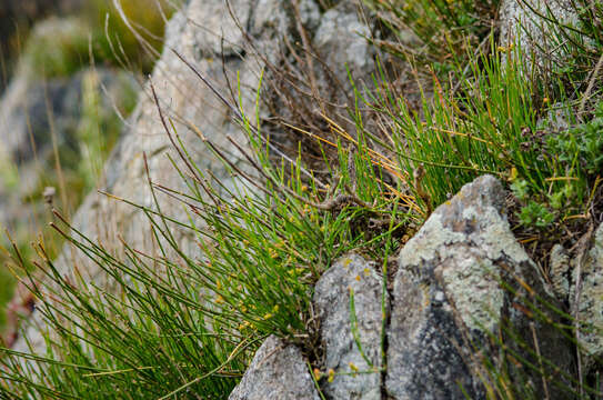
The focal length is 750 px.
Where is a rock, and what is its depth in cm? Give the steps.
Position in the image: (560, 271)
Edges: (558, 245), (562, 300)
Size in the image = sqrt((562 - 558)^2 + (300 - 245)^2) = 55 px
Physical size ≈ 6.0 cm
Distance from the camera = focal length * physical size / size in the image = 750 * 6.0 / 55 = 81.8 cm
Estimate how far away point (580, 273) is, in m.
0.78
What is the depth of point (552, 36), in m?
0.97
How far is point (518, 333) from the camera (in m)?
0.76
